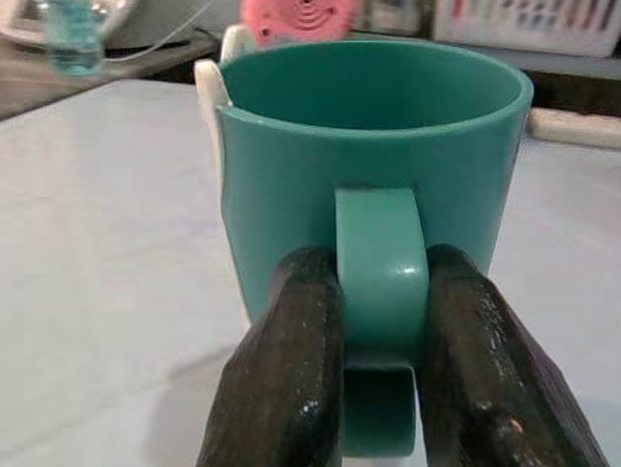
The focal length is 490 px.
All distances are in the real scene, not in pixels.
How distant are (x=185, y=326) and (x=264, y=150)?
0.161 m

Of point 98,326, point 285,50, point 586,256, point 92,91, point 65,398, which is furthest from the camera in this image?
point 92,91

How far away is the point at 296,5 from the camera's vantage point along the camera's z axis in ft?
1.802

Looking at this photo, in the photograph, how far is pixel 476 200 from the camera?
4.26 inches

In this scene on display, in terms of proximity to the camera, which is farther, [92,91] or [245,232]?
[92,91]

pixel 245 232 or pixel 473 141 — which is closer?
pixel 473 141

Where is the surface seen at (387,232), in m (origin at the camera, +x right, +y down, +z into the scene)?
(0.013, 0.000, 0.083)

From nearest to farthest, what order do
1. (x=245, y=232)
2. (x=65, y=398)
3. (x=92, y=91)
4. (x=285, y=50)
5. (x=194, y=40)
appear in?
(x=245, y=232), (x=285, y=50), (x=65, y=398), (x=92, y=91), (x=194, y=40)

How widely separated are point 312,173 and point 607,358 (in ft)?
0.710

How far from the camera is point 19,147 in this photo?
43.9 cm

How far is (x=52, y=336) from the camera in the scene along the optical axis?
22.7 cm

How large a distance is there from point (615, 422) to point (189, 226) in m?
0.262

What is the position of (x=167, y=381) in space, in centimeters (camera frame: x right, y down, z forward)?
(-6.1, 6.3, 20.6)

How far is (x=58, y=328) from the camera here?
9.15 inches

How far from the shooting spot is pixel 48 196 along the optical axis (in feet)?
1.168

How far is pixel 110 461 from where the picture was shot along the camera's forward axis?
17.2cm

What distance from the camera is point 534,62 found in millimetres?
563

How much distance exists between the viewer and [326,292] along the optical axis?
0.239 ft

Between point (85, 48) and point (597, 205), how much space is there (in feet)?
2.104

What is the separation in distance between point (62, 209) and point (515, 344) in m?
0.341

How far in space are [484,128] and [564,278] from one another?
0.796 ft

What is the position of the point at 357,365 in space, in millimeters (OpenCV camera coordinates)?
(8, 22, 80)

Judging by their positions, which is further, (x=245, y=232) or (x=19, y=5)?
(x=19, y=5)
